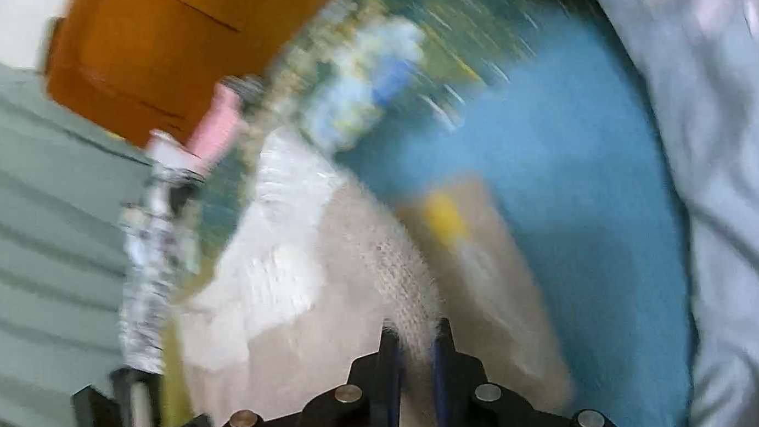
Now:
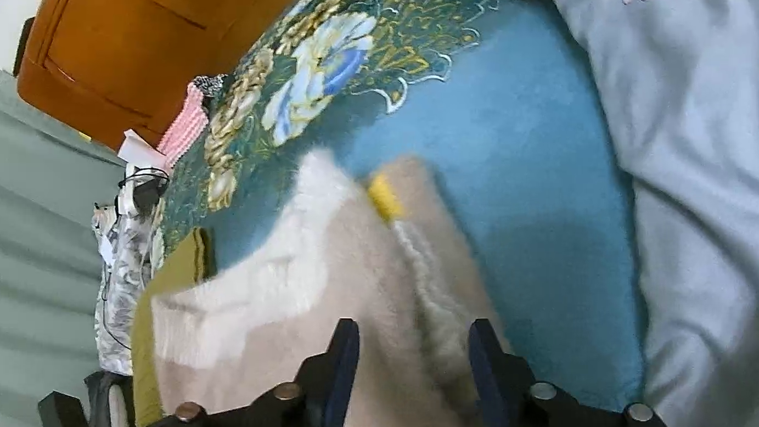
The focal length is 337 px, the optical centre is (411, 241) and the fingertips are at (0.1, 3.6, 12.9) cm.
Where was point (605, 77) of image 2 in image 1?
[665, 106]
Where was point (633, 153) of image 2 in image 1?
[691, 183]
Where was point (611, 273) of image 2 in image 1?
[664, 296]
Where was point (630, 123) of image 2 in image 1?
[689, 154]
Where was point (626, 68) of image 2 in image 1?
[686, 99]
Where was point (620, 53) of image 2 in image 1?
[680, 83]
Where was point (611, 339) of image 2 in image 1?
[662, 361]
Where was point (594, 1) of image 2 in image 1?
[654, 29]
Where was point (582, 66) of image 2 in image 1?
[636, 90]
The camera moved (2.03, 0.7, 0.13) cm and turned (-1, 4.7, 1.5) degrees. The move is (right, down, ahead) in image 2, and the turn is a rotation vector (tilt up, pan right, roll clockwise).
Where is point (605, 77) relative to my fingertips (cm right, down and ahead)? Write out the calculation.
Match in image 1: (665, 106)
Lens distortion: too large to triangulate
Depth by eye ~ 13.5 cm
Right of the camera ~ 9.9 cm
Down from the camera ~ -8.3 cm
Offset = (right, down, depth) - fingertips = (9.9, -8.3, 13.5) - (0.1, 3.6, 12.9) = (9.8, -11.9, 0.6) cm
Between the fingers? no
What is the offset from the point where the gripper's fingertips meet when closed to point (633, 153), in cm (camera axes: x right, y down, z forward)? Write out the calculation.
Match in image 1: (691, 183)
Lens distortion: too large to triangulate
Depth by eye ~ 12.3 cm
Right of the camera ~ 10.0 cm
Down from the camera ~ -3.9 cm
Offset = (right, down, depth) - fingertips = (10.0, -3.9, 12.3) - (0.1, 3.6, 12.9) = (9.9, -7.5, -0.6) cm
Between the fingers? no
